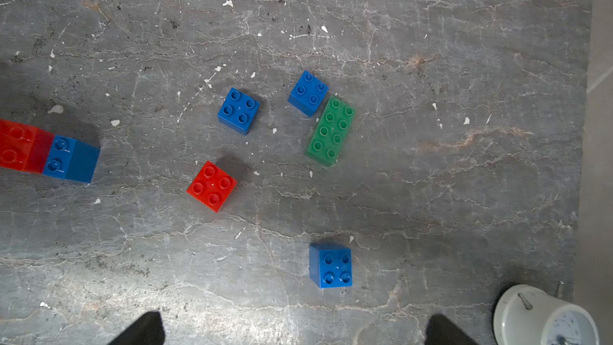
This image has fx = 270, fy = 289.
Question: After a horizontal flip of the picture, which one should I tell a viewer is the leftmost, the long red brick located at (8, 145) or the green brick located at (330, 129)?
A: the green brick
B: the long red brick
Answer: A

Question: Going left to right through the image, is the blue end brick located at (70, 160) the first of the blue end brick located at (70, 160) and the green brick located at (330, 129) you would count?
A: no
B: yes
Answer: B

